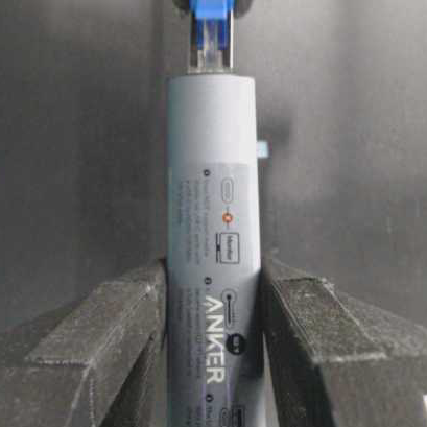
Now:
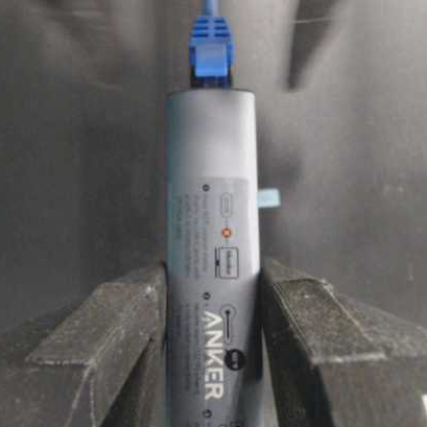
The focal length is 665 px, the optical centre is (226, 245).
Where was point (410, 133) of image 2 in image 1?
[398, 95]
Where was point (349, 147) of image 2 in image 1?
[338, 108]
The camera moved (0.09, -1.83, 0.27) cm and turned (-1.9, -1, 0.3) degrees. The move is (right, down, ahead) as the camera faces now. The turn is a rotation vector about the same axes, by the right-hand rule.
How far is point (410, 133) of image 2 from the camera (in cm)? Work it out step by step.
Same point in image 1: (398, 95)
Lens distortion: small
With the camera's turn undone = (398, 95) rotated by (1.9, 1, -0.3) degrees = (411, 70)
Shift in y = 70 - 133 = -63 px
Pixels from centre = 70 - 245 = -175 px
Depth = (focal length * move down - pixels from centre * move ahead) / shift = (665 * (-1.83) - (-175) * 0.27) / (-63) = (-1216.95 - (-47.25)) / (-63) = -1169.7 / (-63) = 18.6 cm
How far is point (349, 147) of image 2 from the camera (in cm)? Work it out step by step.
Same point in image 1: (338, 108)
Lens distortion: small
With the camera's turn undone = (338, 108) rotated by (1.9, 1, -0.3) degrees = (350, 84)
Shift in y = 84 - 147 = -63 px
Pixels from centre = 84 - 245 = -161 px
Depth = (focal length * move down - pixels from centre * move ahead) / shift = (665 * (-1.83) - (-161) * 0.27) / (-63) = (-1216.95 - (-43.47)) / (-63) = -1173.48 / (-63) = 18.6 cm
